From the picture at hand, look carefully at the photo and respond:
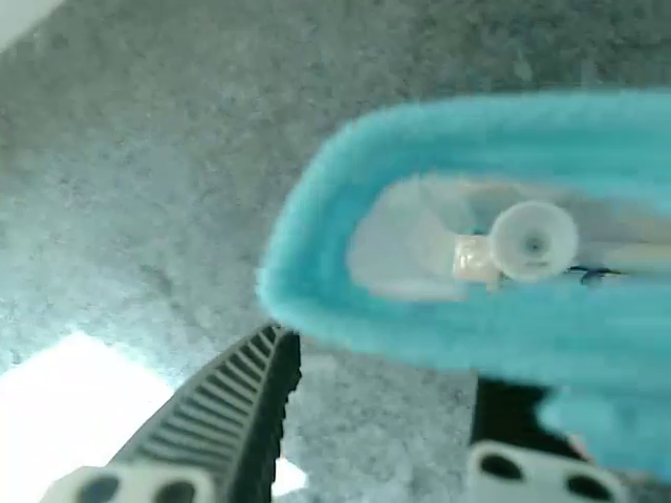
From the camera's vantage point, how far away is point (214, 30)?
0.937 ft

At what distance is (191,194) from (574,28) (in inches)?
9.01

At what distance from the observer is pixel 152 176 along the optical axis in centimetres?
30.2

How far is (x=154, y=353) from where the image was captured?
0.979 ft

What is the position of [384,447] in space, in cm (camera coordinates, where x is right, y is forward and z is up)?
(2.7, 26.3, -10.7)

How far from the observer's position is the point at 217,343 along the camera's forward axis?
0.287 metres

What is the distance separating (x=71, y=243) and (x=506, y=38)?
29.2cm

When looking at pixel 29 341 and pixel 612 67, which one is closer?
pixel 612 67

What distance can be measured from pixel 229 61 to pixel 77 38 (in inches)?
4.48

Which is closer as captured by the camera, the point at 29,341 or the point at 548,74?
the point at 548,74

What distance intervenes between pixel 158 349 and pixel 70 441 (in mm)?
92

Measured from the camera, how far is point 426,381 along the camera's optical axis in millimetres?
256

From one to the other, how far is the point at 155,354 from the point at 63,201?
0.121 meters

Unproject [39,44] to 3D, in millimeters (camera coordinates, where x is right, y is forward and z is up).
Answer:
(-202, 322, 143)

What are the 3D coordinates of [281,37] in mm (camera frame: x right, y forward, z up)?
(-31, 275, 126)

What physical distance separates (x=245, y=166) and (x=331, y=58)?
7.9cm

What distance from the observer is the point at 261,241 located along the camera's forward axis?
0.280m

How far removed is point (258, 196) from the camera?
0.283m

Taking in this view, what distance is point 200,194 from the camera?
29.4cm

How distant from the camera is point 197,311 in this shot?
29.1 cm
